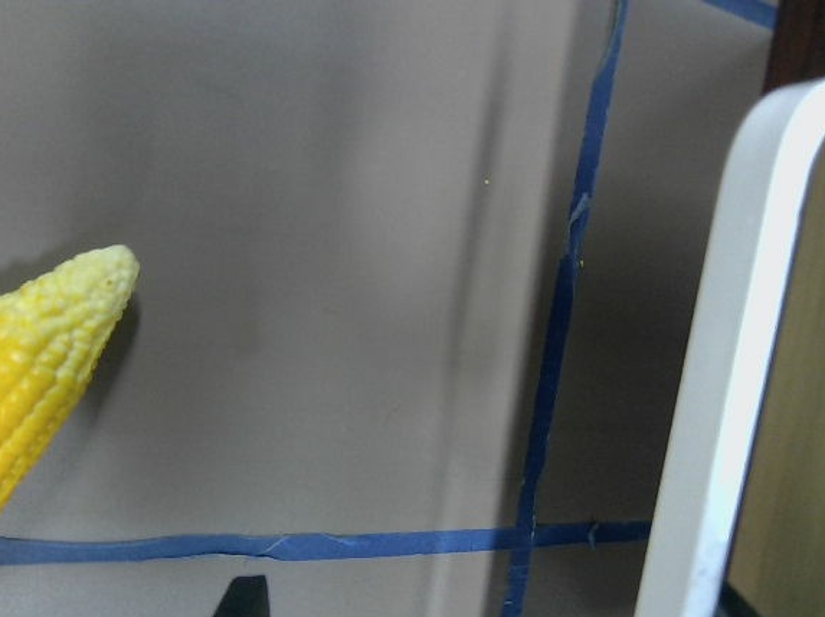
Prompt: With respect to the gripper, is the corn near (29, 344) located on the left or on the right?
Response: For the corn near (29, 344), it's left.

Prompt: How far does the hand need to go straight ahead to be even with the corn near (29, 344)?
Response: 3.1 centimetres along the approach axis.

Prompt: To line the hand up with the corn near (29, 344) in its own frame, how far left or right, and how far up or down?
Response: It's 12.0 centimetres left and 5.6 centimetres up.

